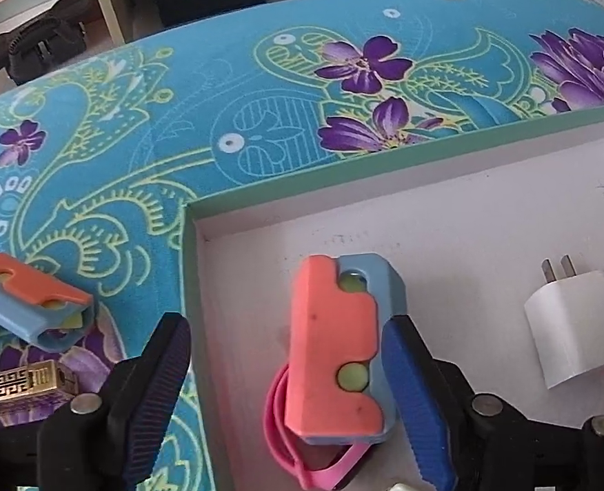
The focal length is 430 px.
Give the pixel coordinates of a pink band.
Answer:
[289,447]

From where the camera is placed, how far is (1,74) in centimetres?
101.7

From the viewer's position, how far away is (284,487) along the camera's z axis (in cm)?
14.9

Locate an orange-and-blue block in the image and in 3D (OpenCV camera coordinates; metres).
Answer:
(337, 345), at (0.012, 0.034, 0.142)

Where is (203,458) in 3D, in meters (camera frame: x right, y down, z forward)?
(-0.040, 0.090, 0.159)

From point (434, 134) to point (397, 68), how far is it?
0.202 ft

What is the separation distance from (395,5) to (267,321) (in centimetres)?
27.2

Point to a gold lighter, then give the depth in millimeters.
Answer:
(5, 389), 155 millimeters

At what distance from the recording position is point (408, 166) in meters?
0.20

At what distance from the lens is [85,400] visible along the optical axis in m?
0.08

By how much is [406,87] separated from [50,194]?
236 mm

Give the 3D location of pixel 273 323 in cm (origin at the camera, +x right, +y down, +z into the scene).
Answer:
(-1.2, 3.5, 18.6)

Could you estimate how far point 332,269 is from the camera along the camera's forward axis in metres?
0.16

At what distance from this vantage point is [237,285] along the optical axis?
19.5 cm

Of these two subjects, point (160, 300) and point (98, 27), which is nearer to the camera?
point (160, 300)

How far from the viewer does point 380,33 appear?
283 mm

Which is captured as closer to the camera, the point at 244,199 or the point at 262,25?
the point at 244,199

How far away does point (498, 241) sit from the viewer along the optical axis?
0.651ft

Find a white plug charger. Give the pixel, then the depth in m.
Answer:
[577, 332], 0.145 m

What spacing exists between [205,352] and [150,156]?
129mm

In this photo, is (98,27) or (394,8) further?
(98,27)
